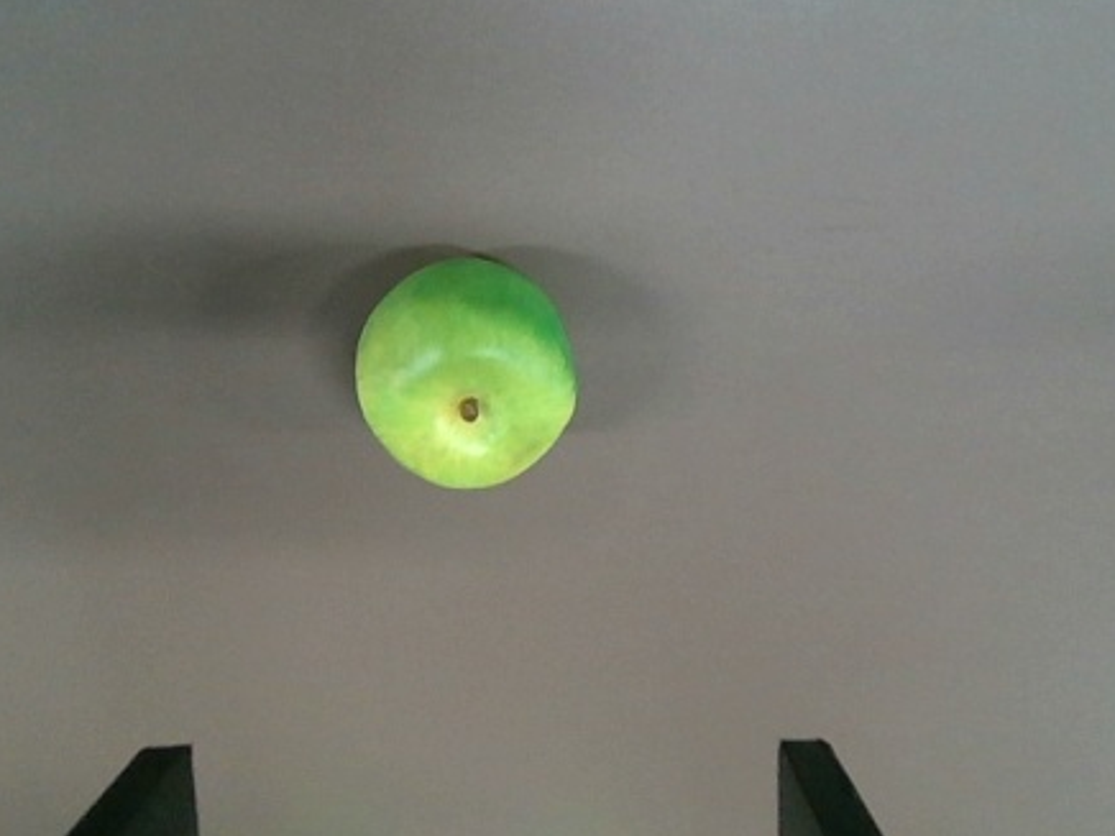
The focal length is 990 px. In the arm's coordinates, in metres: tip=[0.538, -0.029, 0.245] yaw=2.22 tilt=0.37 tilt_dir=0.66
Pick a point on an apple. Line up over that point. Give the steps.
Apple: at (464, 369)
Going straight down, the gripper lands at: (512, 292)
Error right in the image ~ -0.017 m
Error up in the image ~ -0.019 m
Image right, in the arm's axes = (cos(yaw), sin(yaw)) = (cos(2.22), sin(2.22)) = (-0.605, 0.797)
Image up, in the arm's axes = (-sin(yaw), cos(yaw)) = (-0.797, -0.605)
Move = error right * image right + error up * image up = -0.017 * (-0.605, 0.797) + (-0.019) * (-0.797, -0.605) = (0.025, -0.002) m
Target = tip + move = (0.538, -0.029) + (0.025, -0.002) = (0.563, -0.031) m
Distance to move = sqrt(0.025**2 + (-0.002)**2) = 0.025 m
Lined up to begin with (within 0.02 m)? 0.025 >= 0.02, so no
